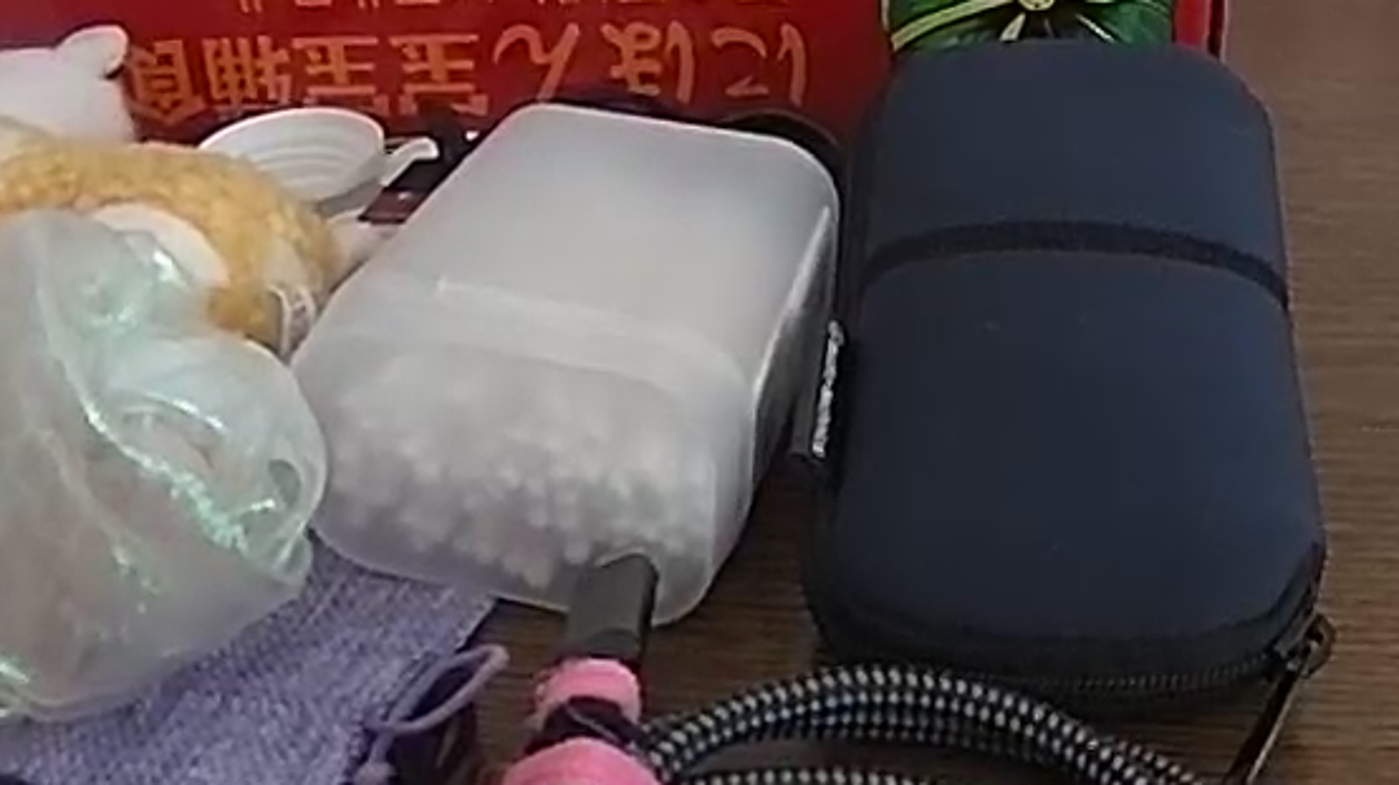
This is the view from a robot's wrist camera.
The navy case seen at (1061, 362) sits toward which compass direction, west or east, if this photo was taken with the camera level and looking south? West.
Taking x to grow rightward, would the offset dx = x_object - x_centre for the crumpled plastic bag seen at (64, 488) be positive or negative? Negative.
